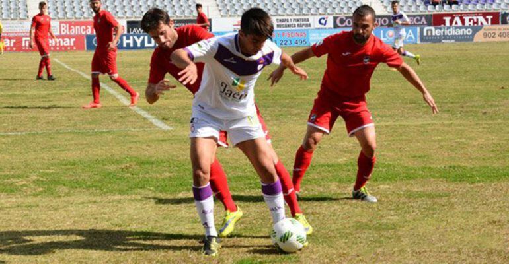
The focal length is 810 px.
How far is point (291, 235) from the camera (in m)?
6.42
